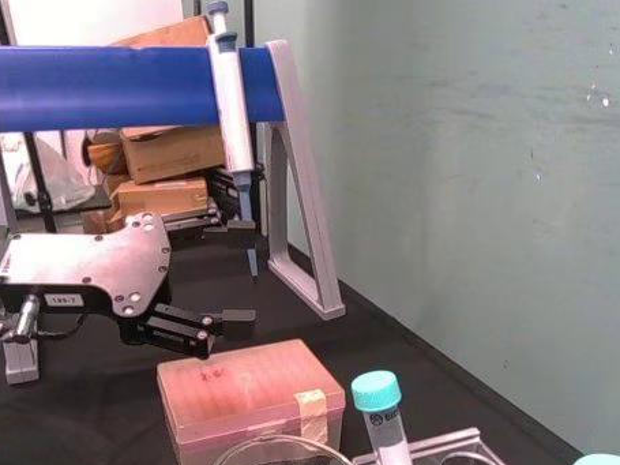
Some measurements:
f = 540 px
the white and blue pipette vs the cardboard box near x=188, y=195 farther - the cardboard box
